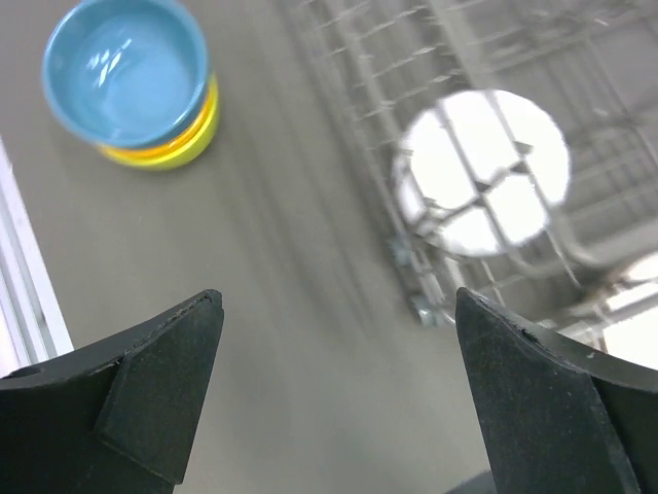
(1) Depth to the yellow-green bowl, please. No need to be exact. Answer "missing" if you can't see it.
Solution: 32 cm.
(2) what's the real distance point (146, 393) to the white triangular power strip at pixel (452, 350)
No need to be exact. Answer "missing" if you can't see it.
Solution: missing
(3) How do point (392, 345) and point (64, 359) compare, which is closer to the camera?
Solution: Point (64, 359).
